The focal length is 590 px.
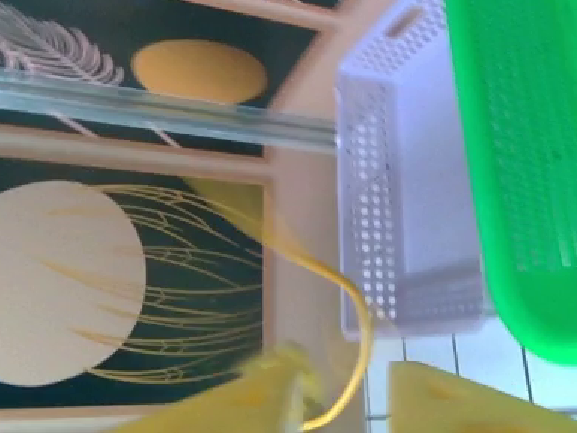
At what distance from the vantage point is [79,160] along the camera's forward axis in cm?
81.8

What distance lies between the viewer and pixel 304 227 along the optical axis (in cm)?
90.3

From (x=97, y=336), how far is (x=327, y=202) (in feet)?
1.25

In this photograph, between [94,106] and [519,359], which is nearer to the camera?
[519,359]

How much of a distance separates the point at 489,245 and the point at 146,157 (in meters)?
0.57

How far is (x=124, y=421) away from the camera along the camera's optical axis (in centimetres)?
74.7

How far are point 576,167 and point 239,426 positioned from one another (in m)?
0.41

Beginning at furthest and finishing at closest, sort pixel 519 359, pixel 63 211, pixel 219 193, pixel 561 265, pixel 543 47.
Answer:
pixel 219 193
pixel 63 211
pixel 519 359
pixel 543 47
pixel 561 265

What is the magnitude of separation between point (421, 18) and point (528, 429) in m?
0.59

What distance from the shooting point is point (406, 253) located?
687 millimetres

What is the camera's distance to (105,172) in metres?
0.82

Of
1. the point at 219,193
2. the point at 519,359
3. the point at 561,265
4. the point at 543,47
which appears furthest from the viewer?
the point at 219,193

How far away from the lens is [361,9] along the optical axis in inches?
26.15

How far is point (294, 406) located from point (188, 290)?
2.475ft

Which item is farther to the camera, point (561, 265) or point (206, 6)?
point (206, 6)

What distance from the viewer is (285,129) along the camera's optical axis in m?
0.92

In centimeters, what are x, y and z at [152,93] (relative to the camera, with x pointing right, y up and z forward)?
(-19.2, 17.6, 84.5)

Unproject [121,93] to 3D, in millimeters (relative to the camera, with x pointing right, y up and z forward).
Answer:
(-233, 173, 832)

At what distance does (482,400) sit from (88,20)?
0.71m

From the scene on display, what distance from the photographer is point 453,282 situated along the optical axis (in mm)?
597

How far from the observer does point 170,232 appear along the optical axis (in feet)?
2.74

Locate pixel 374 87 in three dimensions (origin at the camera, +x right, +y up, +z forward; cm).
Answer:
(11.0, 16.3, 73.1)

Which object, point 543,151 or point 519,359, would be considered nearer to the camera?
point 543,151
